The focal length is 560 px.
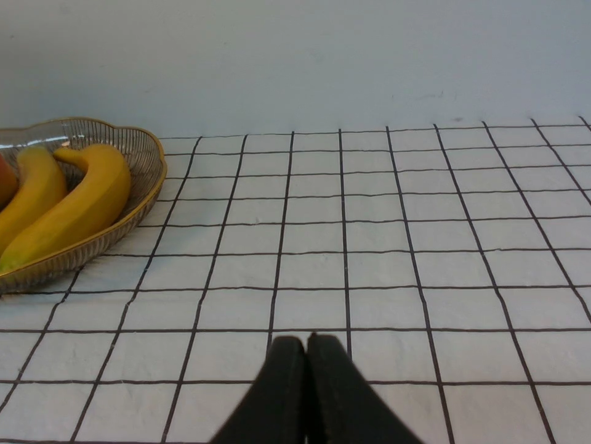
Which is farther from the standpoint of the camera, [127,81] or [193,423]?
[127,81]

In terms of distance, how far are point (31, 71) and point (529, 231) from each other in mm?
473

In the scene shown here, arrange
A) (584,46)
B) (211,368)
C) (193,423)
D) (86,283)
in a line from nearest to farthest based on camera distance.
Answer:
1. (193,423)
2. (211,368)
3. (86,283)
4. (584,46)

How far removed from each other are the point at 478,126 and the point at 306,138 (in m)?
0.173

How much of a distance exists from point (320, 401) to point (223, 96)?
0.500 metres

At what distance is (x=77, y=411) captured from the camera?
0.988 feet

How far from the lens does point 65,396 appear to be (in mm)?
310

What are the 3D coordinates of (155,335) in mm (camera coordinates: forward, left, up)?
(346, 87, -71)

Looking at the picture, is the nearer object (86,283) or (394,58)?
(86,283)

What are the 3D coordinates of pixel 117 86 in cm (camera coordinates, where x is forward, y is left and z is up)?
(55.2, 17.5, 13.3)

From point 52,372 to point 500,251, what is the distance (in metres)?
0.306

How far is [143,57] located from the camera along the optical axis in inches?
20.99

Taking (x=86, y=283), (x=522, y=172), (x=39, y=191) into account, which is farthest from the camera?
(x=522, y=172)

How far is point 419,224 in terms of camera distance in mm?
434

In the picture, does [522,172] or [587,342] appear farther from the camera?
[522,172]

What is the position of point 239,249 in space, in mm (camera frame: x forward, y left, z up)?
(418, 42, -21)

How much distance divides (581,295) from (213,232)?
0.262 meters

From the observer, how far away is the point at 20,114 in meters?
0.574

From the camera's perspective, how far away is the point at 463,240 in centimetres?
41.5

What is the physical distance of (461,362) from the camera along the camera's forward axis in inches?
12.50

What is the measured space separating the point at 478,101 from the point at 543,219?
0.176 m

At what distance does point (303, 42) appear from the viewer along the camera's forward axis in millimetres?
524

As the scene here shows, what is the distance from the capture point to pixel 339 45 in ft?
1.725
